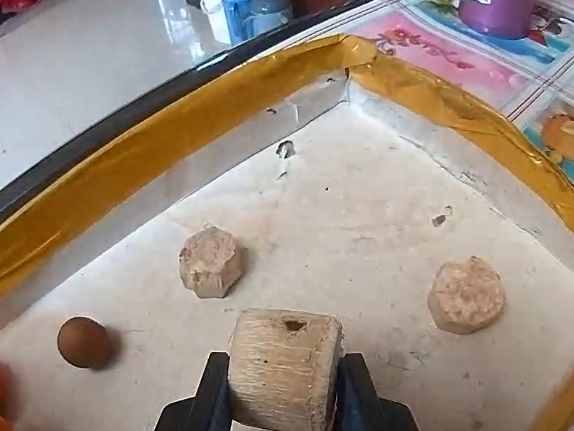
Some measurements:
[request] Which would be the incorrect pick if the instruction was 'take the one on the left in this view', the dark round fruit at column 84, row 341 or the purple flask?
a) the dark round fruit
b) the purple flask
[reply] b
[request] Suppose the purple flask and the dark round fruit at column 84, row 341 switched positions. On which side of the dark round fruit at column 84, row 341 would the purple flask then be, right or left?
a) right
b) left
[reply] b
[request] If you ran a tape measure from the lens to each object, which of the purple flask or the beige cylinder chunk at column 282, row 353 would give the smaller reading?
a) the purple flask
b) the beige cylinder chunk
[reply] b
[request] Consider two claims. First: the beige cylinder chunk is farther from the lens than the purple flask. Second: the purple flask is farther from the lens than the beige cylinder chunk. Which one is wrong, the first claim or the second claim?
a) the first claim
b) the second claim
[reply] a
